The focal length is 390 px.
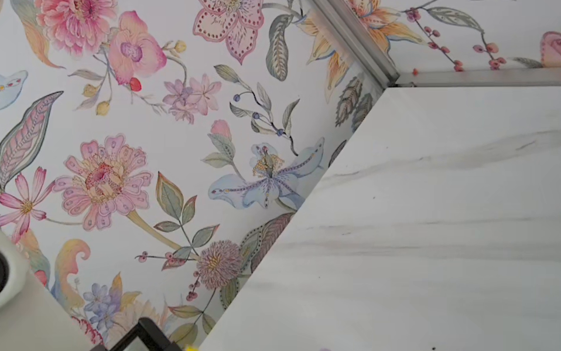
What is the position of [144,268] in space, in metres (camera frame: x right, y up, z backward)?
(-0.238, -0.151, -0.650)

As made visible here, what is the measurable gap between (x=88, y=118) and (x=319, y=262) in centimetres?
40.4

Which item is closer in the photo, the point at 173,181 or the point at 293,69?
the point at 173,181

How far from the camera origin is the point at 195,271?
2.298 feet

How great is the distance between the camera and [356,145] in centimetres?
71.8

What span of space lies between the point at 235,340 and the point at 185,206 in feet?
0.71

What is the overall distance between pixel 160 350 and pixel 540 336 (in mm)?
350

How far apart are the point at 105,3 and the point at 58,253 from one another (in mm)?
375

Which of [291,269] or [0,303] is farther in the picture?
[291,269]

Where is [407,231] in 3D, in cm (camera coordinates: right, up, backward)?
(15.0, -6.4, -54.7)

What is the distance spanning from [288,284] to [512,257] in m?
0.28

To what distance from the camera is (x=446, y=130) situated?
2.008 feet

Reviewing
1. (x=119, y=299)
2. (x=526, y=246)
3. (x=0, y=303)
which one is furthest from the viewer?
(x=119, y=299)

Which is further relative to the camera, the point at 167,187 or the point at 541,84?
the point at 167,187

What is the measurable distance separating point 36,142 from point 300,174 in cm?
46.9

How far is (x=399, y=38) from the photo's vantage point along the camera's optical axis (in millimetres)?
716

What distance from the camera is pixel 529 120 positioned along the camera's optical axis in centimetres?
53.9

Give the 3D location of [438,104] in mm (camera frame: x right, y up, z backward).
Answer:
(223, 101, -653)

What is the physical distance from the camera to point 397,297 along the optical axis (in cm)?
49.9

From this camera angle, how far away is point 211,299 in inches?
28.56

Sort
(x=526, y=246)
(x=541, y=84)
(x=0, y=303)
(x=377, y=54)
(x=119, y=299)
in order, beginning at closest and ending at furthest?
(x=0, y=303) → (x=526, y=246) → (x=541, y=84) → (x=119, y=299) → (x=377, y=54)

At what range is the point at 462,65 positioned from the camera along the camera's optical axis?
68.5cm

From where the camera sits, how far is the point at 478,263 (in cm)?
47.0
